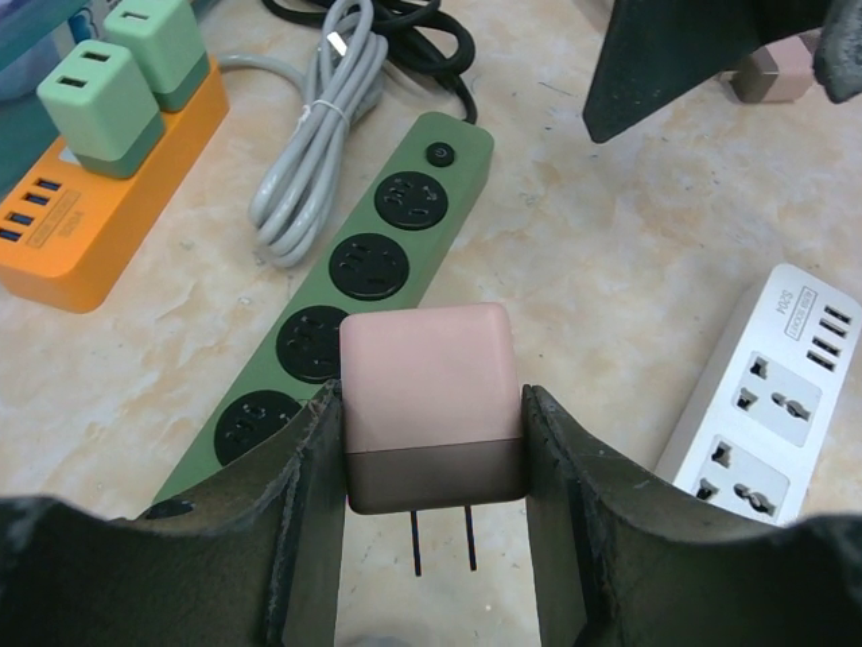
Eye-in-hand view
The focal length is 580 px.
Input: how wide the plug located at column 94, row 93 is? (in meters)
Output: 0.043
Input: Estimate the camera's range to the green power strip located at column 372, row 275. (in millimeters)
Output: 264
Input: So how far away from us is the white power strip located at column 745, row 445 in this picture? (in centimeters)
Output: 24.1
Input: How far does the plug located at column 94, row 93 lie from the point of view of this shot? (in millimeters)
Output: 240
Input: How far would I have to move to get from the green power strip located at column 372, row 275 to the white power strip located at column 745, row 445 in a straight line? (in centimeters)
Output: 17.5
